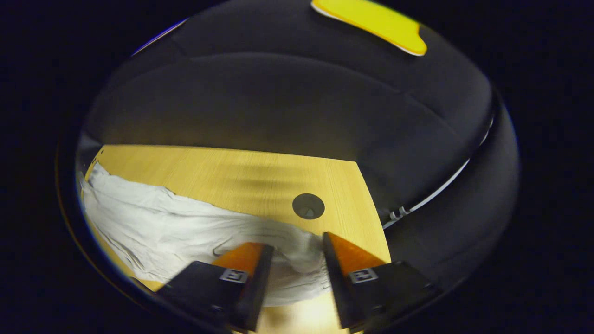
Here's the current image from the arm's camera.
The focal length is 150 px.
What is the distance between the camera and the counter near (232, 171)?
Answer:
25.7 cm from the camera.
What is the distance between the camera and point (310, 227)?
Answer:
20.3 cm from the camera.
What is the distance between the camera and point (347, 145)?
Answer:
28.6 cm from the camera.
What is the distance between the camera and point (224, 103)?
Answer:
18.6 cm from the camera.
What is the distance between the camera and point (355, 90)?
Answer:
17.2 cm from the camera.
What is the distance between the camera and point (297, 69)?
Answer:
14.6 cm from the camera.
